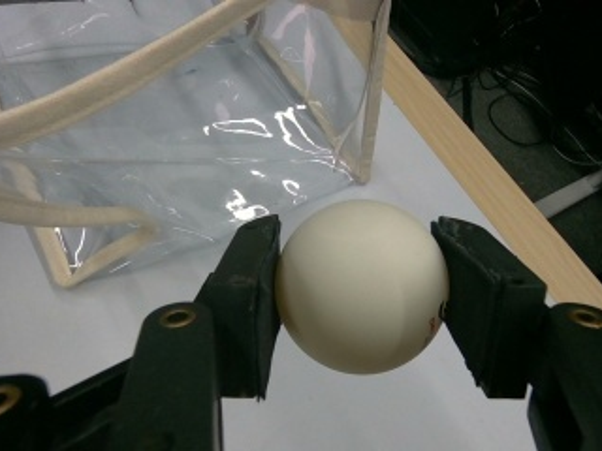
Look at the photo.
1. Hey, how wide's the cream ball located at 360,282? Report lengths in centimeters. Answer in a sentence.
The span of the cream ball located at 360,282 from edge to edge is 3.7 cm.
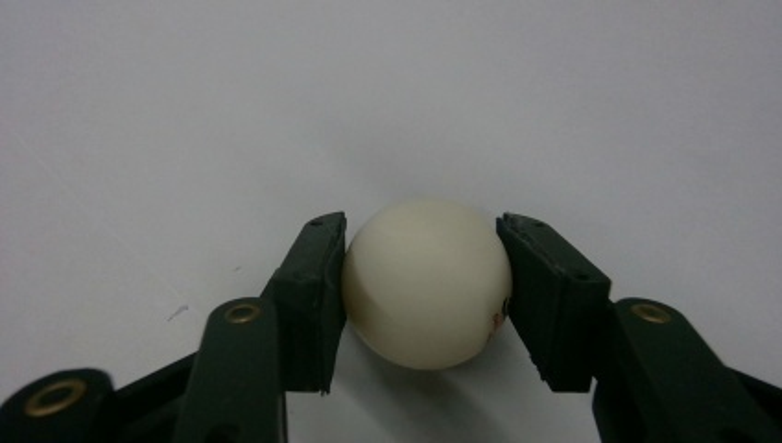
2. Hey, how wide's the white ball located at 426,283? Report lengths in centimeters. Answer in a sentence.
The span of the white ball located at 426,283 from edge to edge is 3.6 cm.
